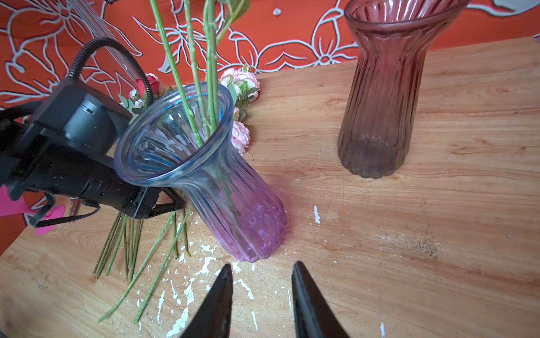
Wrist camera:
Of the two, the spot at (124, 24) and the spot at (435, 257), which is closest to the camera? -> the spot at (435, 257)
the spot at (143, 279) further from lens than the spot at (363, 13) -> yes
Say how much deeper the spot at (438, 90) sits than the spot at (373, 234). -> around 0.108 m
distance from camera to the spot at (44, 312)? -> around 0.342 m
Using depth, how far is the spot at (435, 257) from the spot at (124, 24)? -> around 0.974 m
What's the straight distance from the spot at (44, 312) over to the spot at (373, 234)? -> around 0.579 m
